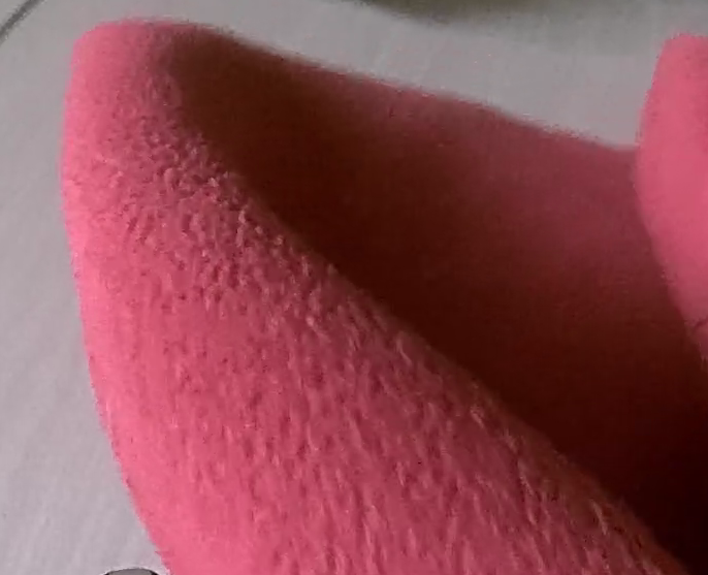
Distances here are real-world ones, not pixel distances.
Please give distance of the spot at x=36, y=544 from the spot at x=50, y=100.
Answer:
It's about 131 millimeters.
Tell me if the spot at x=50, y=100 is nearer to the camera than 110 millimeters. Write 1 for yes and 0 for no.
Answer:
0
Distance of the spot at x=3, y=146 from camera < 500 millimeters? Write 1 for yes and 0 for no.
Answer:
1
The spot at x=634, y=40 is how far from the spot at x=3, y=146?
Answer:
About 260 millimeters apart.
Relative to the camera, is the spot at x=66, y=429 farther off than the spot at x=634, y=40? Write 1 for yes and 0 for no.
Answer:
0
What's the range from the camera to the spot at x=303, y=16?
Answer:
It's 267 millimeters away.
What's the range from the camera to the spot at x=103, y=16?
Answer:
245 millimeters.
